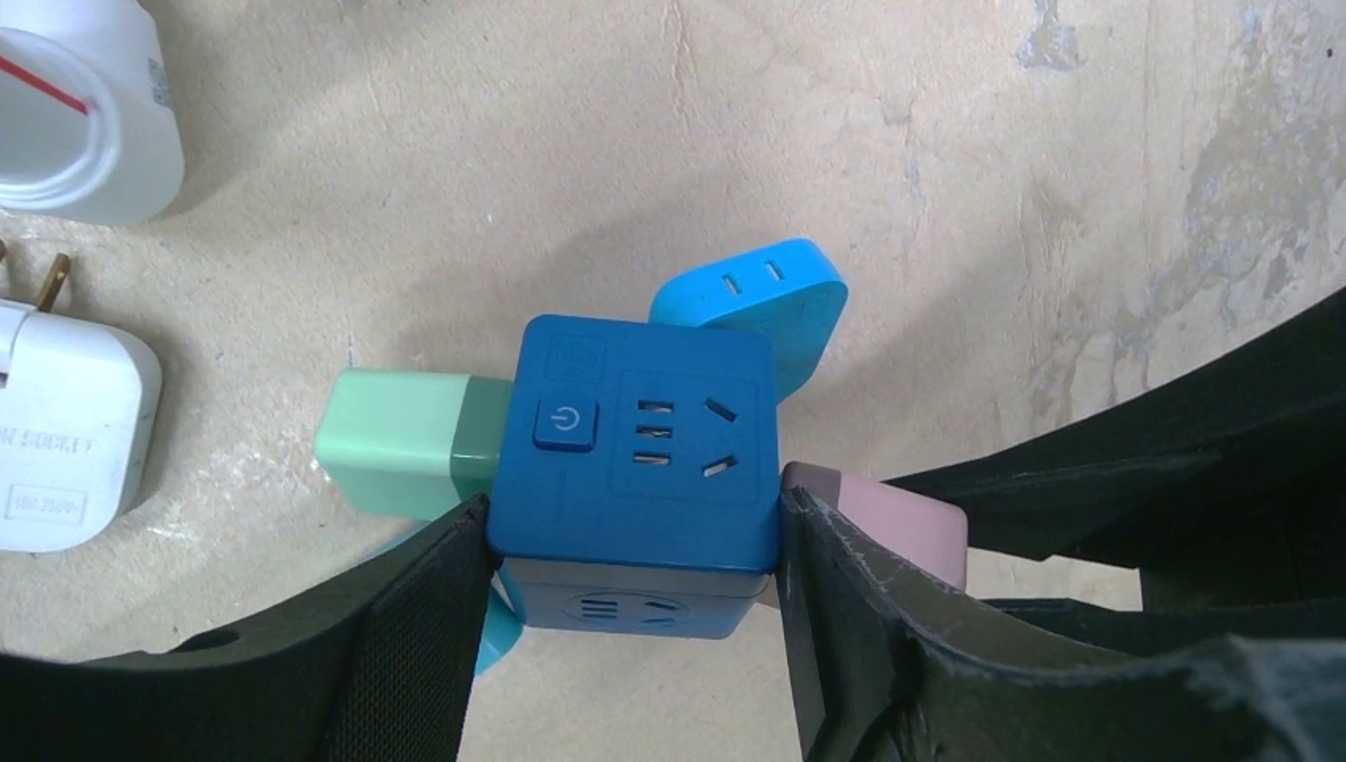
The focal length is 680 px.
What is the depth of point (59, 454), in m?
0.160
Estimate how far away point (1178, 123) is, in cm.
28.9
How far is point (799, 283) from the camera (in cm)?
17.4
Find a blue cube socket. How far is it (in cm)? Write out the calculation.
Location: (632, 532)
Edge pixels: (499, 468), (778, 488)
Size in pixels = √((778 − 499)² + (488 − 468)²) = 280 px
Physical size ≈ 5.7 cm
Distance = focal length × physical size / size in pixels = 680 × 5.7 / 280 = 13.8 cm
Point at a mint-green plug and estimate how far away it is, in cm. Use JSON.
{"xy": [408, 437], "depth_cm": 15.3}
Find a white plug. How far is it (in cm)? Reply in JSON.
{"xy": [76, 365], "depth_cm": 15.9}
